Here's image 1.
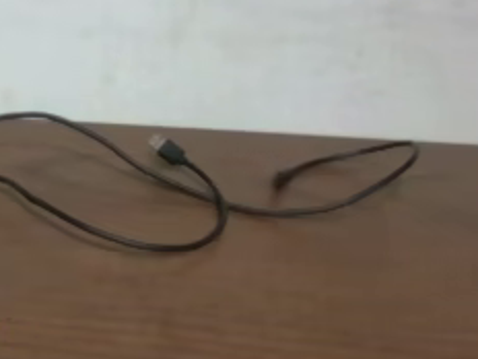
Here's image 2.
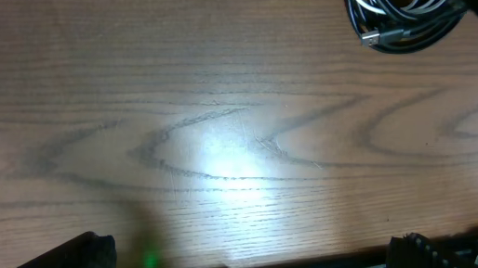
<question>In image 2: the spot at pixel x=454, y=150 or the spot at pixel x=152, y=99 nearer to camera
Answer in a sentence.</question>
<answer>I'd say the spot at pixel x=152, y=99.</answer>
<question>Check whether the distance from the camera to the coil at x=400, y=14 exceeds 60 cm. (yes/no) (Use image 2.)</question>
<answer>No</answer>
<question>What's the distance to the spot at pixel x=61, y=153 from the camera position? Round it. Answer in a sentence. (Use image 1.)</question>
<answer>The spot at pixel x=61, y=153 sits about 54 cm away.</answer>
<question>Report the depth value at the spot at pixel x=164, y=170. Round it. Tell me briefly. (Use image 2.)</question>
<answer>Roughly 28 cm.</answer>
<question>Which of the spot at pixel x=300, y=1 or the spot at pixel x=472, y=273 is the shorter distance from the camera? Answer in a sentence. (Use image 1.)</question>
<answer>The spot at pixel x=472, y=273 is closer to the camera.</answer>
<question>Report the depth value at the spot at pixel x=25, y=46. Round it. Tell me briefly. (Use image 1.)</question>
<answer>57 cm.</answer>
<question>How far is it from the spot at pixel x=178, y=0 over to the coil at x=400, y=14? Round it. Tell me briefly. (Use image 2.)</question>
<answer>Around 17 cm, point to point.</answer>
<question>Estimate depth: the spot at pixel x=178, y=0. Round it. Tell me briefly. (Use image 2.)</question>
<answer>23 cm from the camera.</answer>
